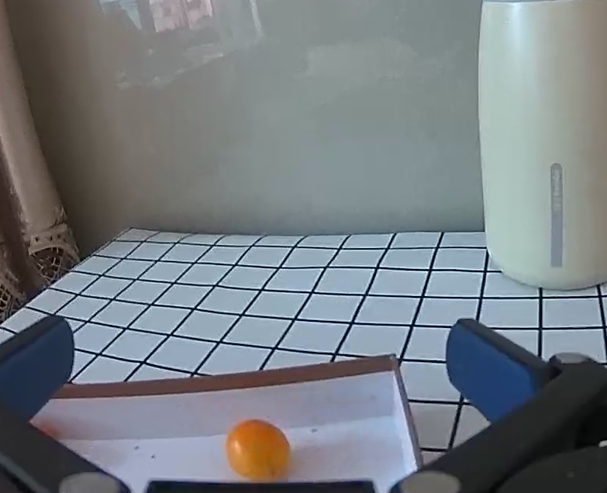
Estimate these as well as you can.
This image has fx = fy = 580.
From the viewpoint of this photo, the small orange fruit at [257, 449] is 26.4 cm away.
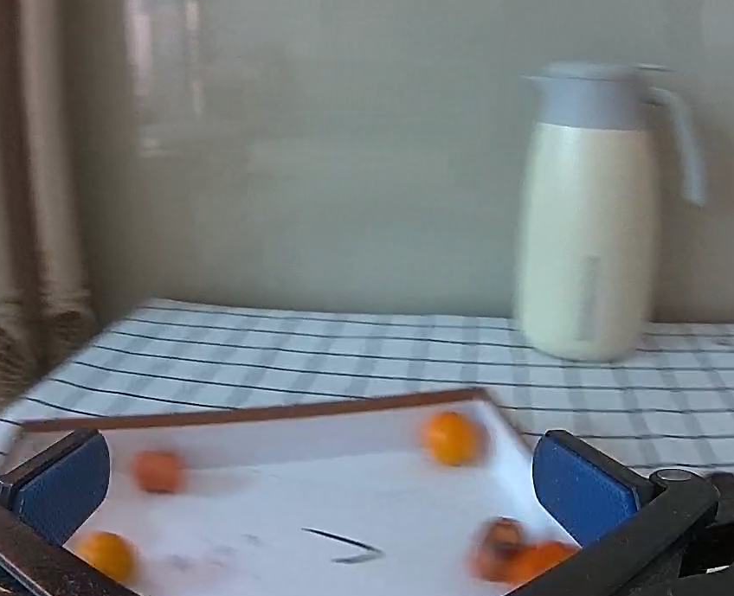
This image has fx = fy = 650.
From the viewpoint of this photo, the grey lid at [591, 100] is 51.2 cm away.
